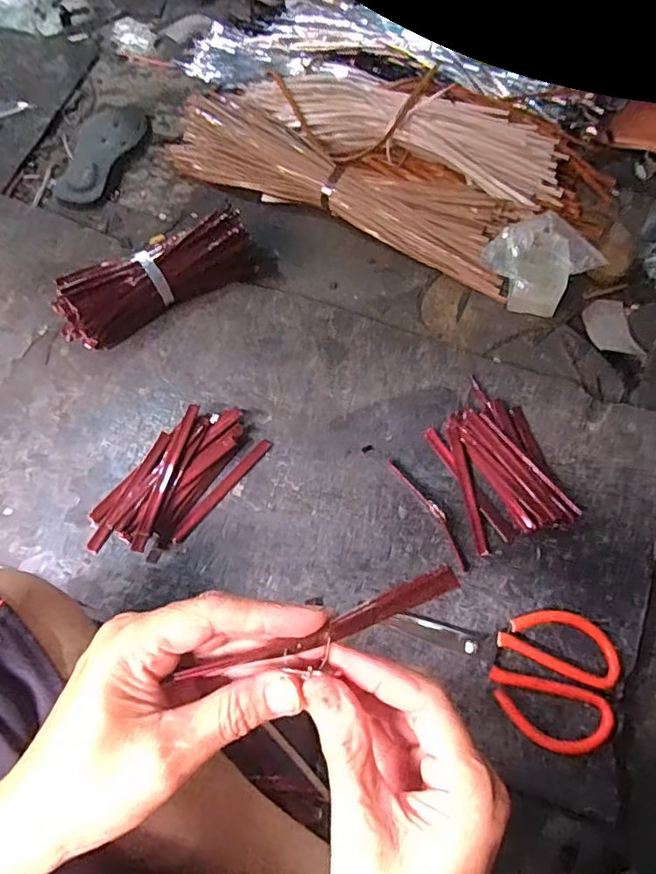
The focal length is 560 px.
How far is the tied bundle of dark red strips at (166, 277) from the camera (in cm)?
70.3
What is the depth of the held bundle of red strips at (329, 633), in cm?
25.5
